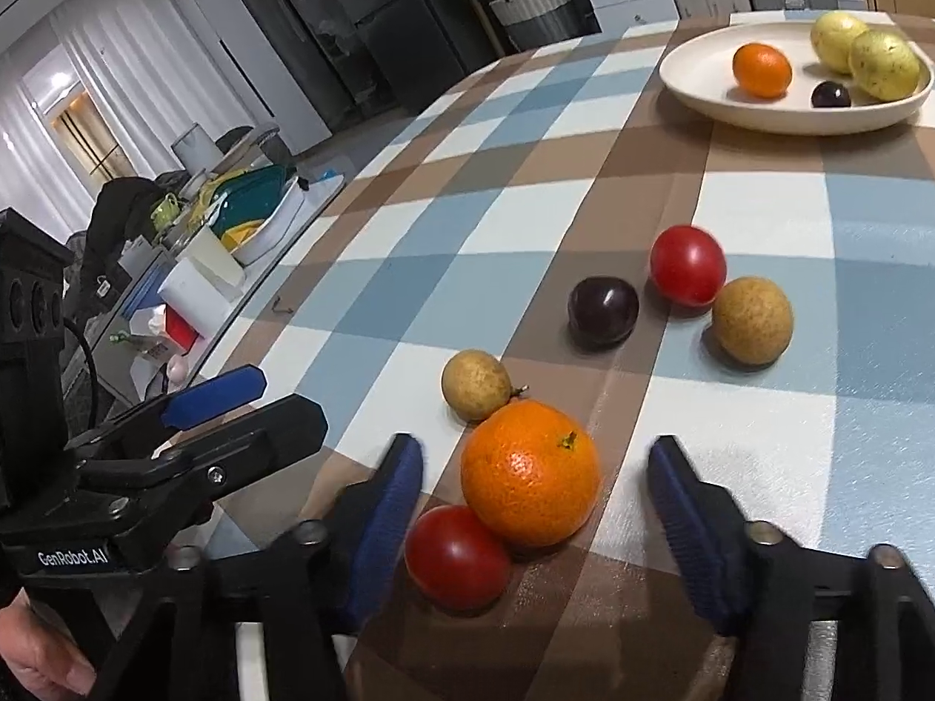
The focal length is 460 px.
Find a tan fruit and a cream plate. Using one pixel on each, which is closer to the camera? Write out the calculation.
Tan fruit: pixel (476, 384), depth ≈ 15.7 cm
Cream plate: pixel (690, 79), depth ≈ 27.6 cm
Compare the depths: 15.7 < 27.6
Closer: tan fruit
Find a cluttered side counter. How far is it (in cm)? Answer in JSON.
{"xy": [238, 227], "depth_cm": 67.9}
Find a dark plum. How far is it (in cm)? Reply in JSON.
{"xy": [829, 95], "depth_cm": 18.7}
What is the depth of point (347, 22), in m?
1.917
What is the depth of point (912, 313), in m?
0.121
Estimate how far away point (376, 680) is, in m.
0.114
